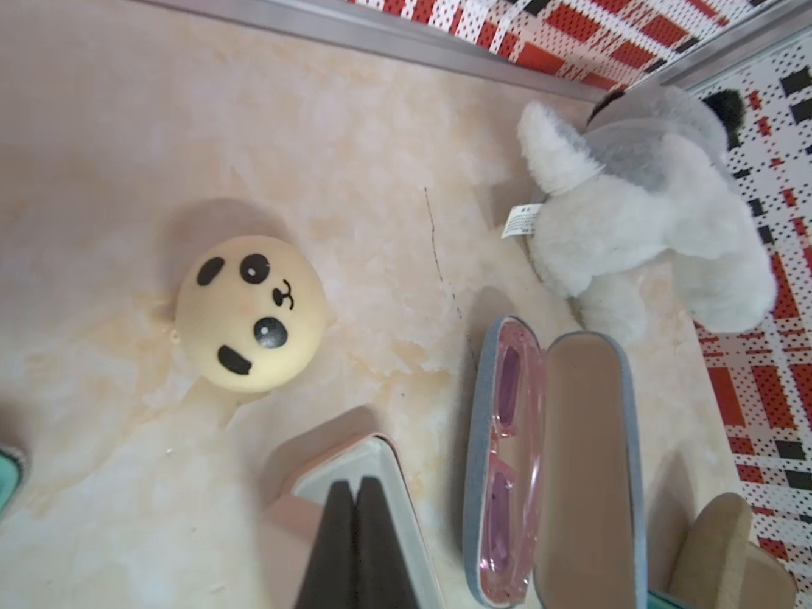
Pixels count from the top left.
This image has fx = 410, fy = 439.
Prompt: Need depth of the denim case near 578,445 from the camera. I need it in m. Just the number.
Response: 0.249

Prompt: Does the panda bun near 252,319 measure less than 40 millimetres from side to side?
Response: no

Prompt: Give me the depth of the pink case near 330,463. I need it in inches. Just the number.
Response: 8.4

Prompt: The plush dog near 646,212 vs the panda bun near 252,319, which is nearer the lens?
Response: panda bun

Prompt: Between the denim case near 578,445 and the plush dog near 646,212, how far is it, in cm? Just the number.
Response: 14.2

